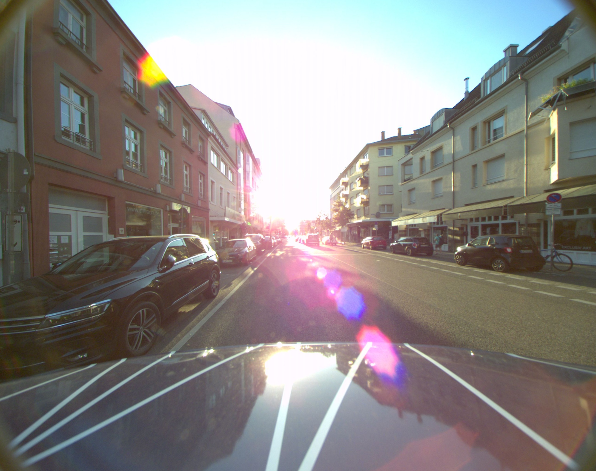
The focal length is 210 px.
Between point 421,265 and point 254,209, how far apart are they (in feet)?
94.2

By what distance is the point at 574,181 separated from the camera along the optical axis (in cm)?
972

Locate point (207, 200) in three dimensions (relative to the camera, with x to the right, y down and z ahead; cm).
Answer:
(-739, -301, 1680)

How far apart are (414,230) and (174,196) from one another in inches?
963

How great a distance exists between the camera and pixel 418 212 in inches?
851

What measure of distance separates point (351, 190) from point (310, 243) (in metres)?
21.5

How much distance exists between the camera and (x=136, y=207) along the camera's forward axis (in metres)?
9.11

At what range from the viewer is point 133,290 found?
112 inches

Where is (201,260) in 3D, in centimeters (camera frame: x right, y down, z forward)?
(-235, 55, 502)

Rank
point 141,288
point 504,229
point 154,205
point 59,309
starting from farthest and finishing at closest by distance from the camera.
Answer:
1. point 504,229
2. point 154,205
3. point 141,288
4. point 59,309

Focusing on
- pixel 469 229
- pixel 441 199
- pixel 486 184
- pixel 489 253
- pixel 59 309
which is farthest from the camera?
pixel 441 199

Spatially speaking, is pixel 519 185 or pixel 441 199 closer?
pixel 519 185

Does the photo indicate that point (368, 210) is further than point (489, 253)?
Yes

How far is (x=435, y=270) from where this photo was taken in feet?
31.4

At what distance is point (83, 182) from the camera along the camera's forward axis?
669 centimetres

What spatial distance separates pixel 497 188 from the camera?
529 inches

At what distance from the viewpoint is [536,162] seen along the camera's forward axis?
37.0 ft

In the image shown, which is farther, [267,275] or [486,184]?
[486,184]

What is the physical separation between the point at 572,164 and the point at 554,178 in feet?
2.70

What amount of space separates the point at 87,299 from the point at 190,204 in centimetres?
1292

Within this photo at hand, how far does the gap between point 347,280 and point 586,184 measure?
12060 millimetres

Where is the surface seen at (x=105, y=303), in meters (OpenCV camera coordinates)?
(-2.27, 0.77, 2.46)

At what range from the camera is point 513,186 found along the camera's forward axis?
12475mm
